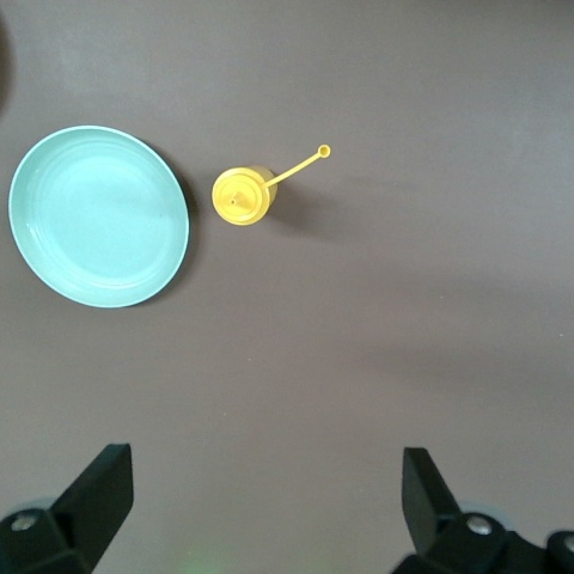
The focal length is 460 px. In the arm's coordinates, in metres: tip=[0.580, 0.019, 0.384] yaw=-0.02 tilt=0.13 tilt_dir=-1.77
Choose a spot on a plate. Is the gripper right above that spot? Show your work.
Plate: pixel (98, 208)
Spot straight below the gripper: (296, 261)
Error right in the picture ~ -0.222 m
Error up in the picture ~ 0.064 m
Picture right, in the arm's axes = (cos(yaw), sin(yaw)) = (cos(-0.02), sin(-0.02)) = (1.000, -0.020)
Picture up, in the arm's axes = (-sin(yaw), cos(yaw)) = (0.020, 1.000)
Move = error right * picture right + error up * picture up = -0.222 * (1.000, -0.020) + 0.064 * (0.020, 1.000) = (-0.221, 0.068) m
Goal = tip + move = (0.580, 0.019) + (-0.221, 0.068) = (0.359, 0.087) m
Distance to move = sqrt((-0.221)**2 + 0.068**2) = 0.231 m
Lined up (within 0.02 m)? 0.231 >= 0.02, so no
